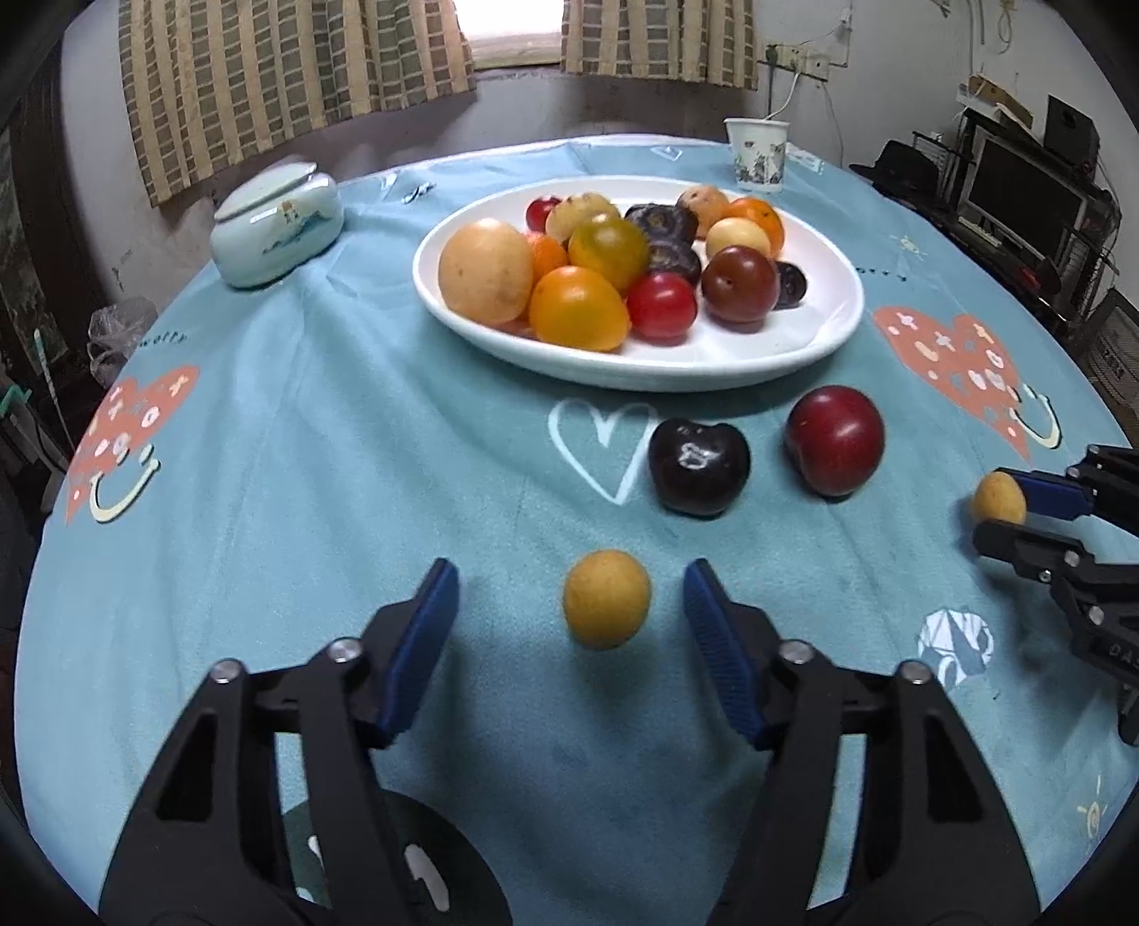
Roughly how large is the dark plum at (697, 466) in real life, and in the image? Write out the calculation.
Real size ≈ 3.1 cm
Opposite edges: (692, 517), (703, 424)
Size in the image = √((703 − 692)² + (517 − 424)²) = 94 px
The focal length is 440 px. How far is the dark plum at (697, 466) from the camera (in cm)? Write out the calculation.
Distance from the camera = focal length × real size / size in the image = 440 × 3.1 / 94 = 14.5 cm
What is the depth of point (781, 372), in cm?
15.6
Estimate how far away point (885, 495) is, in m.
0.144
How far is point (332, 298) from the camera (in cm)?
24.4
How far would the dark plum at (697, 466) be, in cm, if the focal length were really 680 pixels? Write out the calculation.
Distance from the camera = focal length × real size / size in the image = 680 × 3.1 / 94 = 22.4 cm
